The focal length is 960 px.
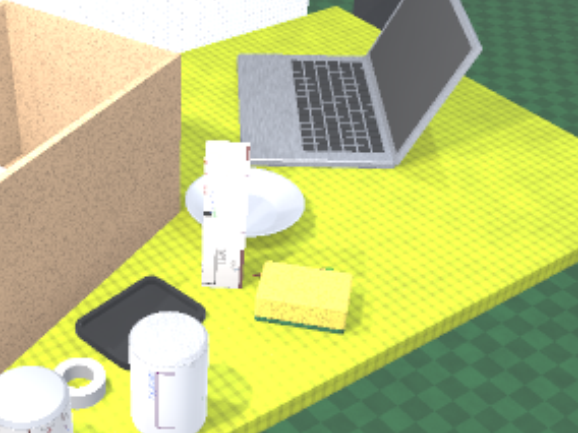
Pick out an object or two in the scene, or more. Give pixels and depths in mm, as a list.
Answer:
- box (224, 214): 1038 mm
- tray (127, 310): 1053 mm
- sponge (304, 297): 1043 mm

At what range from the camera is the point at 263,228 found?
1.191m

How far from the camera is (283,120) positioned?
4.556 ft

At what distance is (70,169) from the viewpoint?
956 mm

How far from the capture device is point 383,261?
116.4 centimetres

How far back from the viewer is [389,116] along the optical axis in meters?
1.389

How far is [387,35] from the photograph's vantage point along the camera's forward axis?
4.966ft

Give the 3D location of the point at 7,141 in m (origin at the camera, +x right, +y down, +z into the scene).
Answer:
(-0.374, -0.100, 1.250)

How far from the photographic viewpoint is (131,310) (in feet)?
3.455

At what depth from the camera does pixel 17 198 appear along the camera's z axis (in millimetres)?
890
